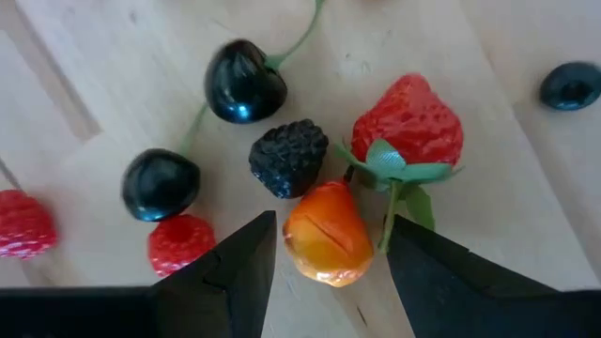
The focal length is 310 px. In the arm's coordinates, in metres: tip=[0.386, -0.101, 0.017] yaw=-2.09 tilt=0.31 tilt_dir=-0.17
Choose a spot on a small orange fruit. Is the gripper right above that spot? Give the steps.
Small orange fruit: pixel (326, 243)
Where the gripper would land: (331, 224)
Error right in the picture ≈ -0.001 m
Error up in the picture ≈ 0.000 m
Picture right, in the arm's axes = (cos(yaw), sin(yaw)) = (cos(-2.09), sin(-2.09)) = (-0.496, -0.868)
Picture up, in the arm's axes = (-sin(yaw), cos(yaw)) = (0.868, -0.496)
Move = error right × picture right + error up × picture up = -0.001 × (-0.496, -0.868) + 0.000 × (0.868, -0.496) = (0.000, 0.001) m
Goal = tip + move = (0.386, -0.101) + (0.000, 0.001) = (0.386, -0.100) m
Length of the move = √(0.000² + 0.001²) = 0.001 m
Lined up (within 0.02 m)? 0.001 < 0.02, so yes
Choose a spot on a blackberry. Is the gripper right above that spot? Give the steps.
Blackberry: pixel (288, 157)
Where the gripper would land: (331, 224)
Error right in the picture ≈ -0.013 m
Error up in the picture ≈ 0.024 m
Picture right, in the arm's axes = (cos(yaw), sin(yaw)) = (cos(-2.09), sin(-2.09)) = (-0.496, -0.868)
Picture up, in the arm's axes = (-sin(yaw), cos(yaw)) = (0.868, -0.496)
Move = error right × picture right + error up × picture up = -0.013 × (-0.496, -0.868) + 0.024 × (0.868, -0.496) = (0.027, -0.001) m
Goal = tip + move = (0.386, -0.101) + (0.027, -0.001) = (0.413, -0.102) m
Length of the move = √(0.027² + (-0.001)²) = 0.027 m
Lined up (within 0.02 m)? 0.027 ≥ 0.02, so no
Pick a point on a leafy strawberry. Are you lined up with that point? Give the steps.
Leafy strawberry: pixel (409, 124)
Where the gripper would land: (331, 224)
Error right in the picture ≈ 0.021 m
Error up in the picture ≈ 0.033 m
Picture right, in the arm's axes = (cos(yaw), sin(yaw)) = (cos(-2.09), sin(-2.09)) = (-0.496, -0.868)
Picture up, in the arm's axes = (-sin(yaw), cos(yaw)) = (0.868, -0.496)
Move = error right × picture right + error up × picture up = 0.021 × (-0.496, -0.868) + 0.033 × (0.868, -0.496) = (0.018, -0.035) m
Goal = tip + move = (0.386, -0.101) + (0.018, -0.035) = (0.404, -0.136) m
Length of the move = √(0.018² + (-0.035)²) = 0.039 m
Lined up (within 0.02 m)? 0.039 ≥ 0.02, so no
